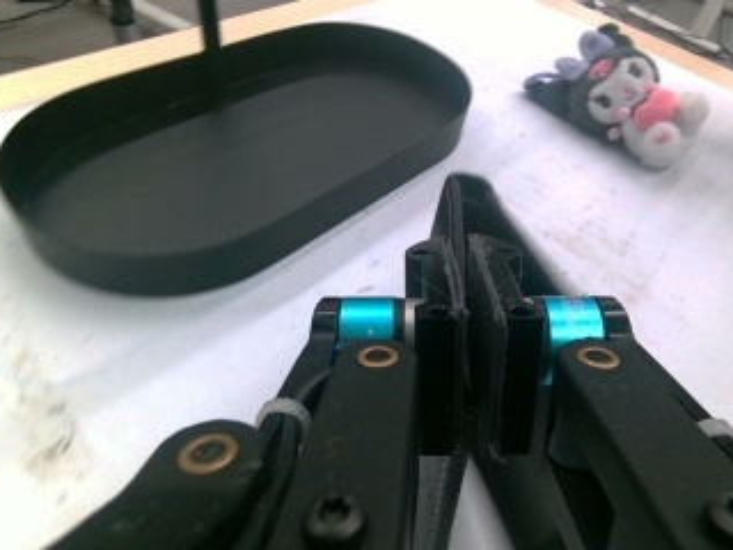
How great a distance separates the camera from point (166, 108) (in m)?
0.337

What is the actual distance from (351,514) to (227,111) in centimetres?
34.3

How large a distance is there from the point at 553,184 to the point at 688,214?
0.325ft

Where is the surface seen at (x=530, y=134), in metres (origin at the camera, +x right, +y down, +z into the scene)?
(0.128, -0.109, 0.375)

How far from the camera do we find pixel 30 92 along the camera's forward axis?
1.182 feet

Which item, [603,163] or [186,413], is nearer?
[186,413]

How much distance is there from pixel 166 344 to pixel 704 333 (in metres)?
0.279

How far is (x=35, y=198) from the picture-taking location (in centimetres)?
27.9

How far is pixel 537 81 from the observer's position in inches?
15.69

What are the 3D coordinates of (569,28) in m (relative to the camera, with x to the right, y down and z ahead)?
(0.223, -0.271, 0.525)

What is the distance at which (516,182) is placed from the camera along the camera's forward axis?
33.3 centimetres

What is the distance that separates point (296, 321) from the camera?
24.4cm

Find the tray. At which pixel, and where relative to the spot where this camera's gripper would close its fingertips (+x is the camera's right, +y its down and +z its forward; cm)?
(159, 269), offset (-11.2, -1.0, 11.8)

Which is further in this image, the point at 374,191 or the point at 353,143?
the point at 353,143

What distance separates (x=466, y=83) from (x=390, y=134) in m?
0.067

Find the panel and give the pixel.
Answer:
(477, 216)

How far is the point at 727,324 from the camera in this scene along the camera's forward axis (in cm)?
26.5

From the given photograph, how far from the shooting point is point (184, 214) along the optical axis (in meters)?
0.284

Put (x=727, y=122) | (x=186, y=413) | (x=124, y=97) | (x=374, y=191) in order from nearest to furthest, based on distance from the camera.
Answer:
(x=186, y=413), (x=374, y=191), (x=124, y=97), (x=727, y=122)
